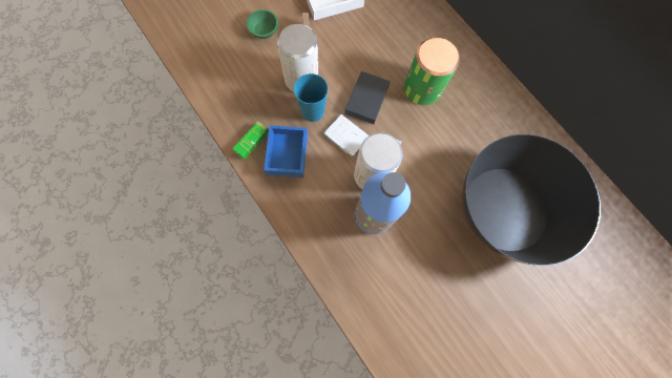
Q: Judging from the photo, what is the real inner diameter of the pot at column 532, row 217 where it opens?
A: approximately 20.8 cm
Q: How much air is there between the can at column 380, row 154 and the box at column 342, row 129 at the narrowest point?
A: approximately 1.6 cm
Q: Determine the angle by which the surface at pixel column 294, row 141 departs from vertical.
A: approximately 89 degrees
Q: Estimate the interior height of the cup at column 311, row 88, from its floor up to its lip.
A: approximately 7.8 cm
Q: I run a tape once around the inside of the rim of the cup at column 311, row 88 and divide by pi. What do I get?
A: approximately 5.5 cm
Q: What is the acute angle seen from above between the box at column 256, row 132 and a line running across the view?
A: approximately 52 degrees
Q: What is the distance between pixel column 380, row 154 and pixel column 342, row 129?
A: approximately 15.3 cm
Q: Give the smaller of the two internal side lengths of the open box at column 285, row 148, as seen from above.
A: approximately 5.7 cm
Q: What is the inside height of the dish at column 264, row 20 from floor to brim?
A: approximately 1.9 cm
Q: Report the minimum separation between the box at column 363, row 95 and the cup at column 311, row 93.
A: approximately 3.7 cm
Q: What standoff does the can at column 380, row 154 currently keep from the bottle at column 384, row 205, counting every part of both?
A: approximately 0.6 cm
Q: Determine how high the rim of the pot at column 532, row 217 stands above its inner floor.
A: approximately 8.9 cm
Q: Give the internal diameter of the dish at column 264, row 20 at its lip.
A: approximately 5.5 cm
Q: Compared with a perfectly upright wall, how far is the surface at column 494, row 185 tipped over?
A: approximately 90 degrees
